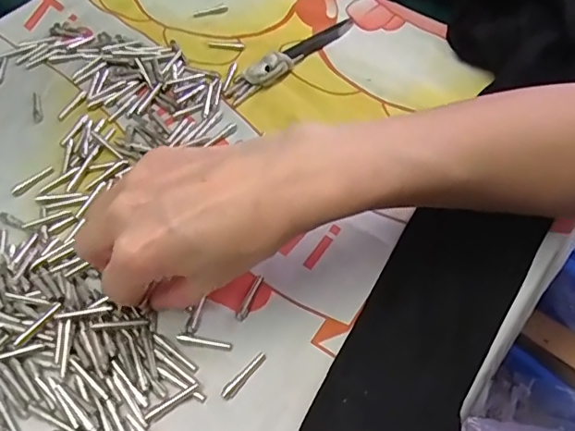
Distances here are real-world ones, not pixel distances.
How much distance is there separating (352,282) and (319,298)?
0.070 feet

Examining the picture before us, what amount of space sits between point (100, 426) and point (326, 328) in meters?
0.122

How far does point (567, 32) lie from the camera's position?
1.216 feet

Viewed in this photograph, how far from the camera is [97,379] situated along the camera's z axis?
0.264 metres

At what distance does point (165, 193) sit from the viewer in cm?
23.1

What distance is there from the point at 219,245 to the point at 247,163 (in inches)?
1.49

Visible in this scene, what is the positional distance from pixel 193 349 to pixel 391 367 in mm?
104

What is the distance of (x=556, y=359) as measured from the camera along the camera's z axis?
0.935 meters

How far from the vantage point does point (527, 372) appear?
2.936 feet

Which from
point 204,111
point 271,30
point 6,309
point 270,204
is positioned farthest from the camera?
point 271,30

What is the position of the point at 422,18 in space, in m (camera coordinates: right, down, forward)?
(0.111, -0.161, 0.429)

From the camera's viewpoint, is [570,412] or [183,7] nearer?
[183,7]

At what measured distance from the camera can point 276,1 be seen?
0.441 metres

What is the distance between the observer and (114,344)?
0.894 ft

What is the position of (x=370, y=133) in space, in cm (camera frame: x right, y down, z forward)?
(3.8, -3.7, 23.9)

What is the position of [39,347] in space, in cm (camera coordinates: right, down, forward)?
(-13.0, 6.9, 27.4)

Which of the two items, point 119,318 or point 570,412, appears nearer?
point 119,318

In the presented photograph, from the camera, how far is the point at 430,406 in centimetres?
26.3

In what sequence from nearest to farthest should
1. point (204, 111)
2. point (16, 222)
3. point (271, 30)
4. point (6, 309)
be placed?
1. point (6, 309)
2. point (16, 222)
3. point (204, 111)
4. point (271, 30)

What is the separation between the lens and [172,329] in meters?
0.282

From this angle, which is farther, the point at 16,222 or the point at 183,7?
the point at 183,7

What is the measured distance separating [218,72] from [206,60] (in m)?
0.022

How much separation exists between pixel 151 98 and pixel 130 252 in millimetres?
188
